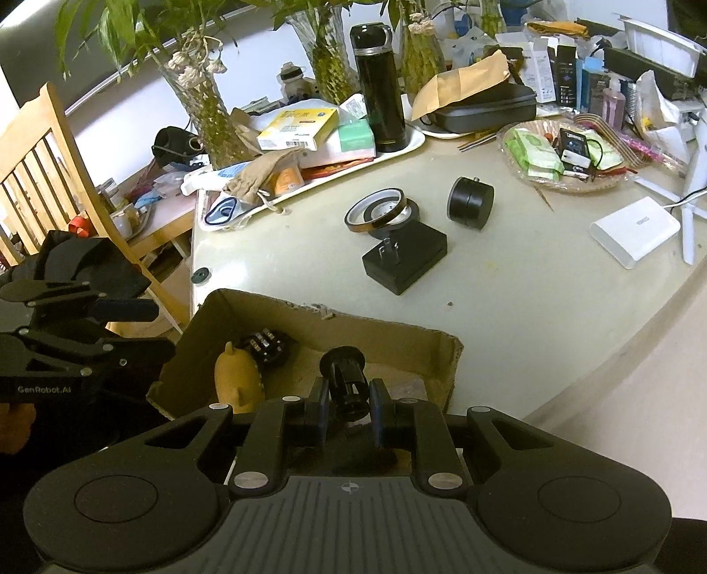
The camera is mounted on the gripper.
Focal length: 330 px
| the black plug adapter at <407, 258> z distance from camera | 13.3 in. |
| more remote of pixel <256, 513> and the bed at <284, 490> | Bed not found. |
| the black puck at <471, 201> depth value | 13.7 in. |
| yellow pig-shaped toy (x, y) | <237, 375> |
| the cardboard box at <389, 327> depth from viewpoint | 9.5 in. |
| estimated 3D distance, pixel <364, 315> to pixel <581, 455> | 11.7 in. |
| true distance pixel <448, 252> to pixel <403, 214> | 3.1 in. |
